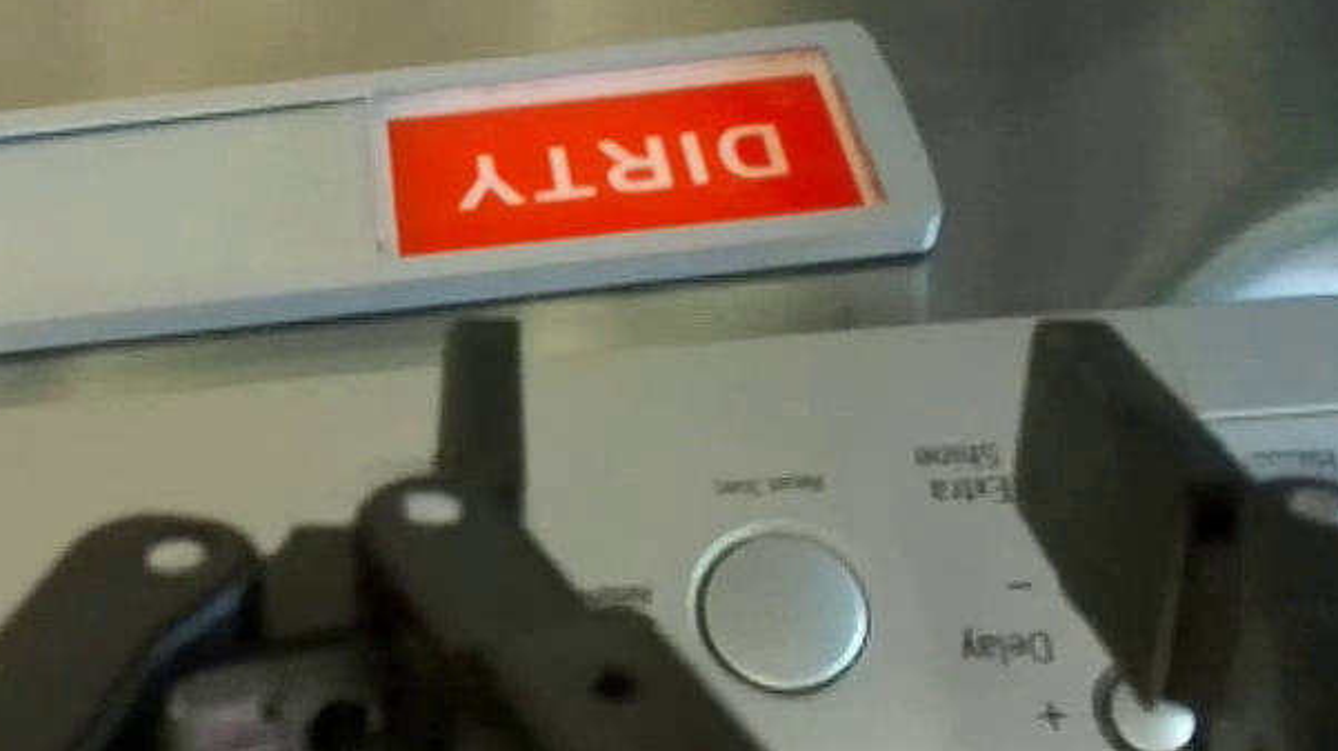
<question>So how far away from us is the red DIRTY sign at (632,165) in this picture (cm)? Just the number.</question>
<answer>26.7</answer>
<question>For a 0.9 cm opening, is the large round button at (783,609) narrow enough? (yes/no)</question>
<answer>no</answer>
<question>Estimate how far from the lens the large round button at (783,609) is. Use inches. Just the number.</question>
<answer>8.1</answer>
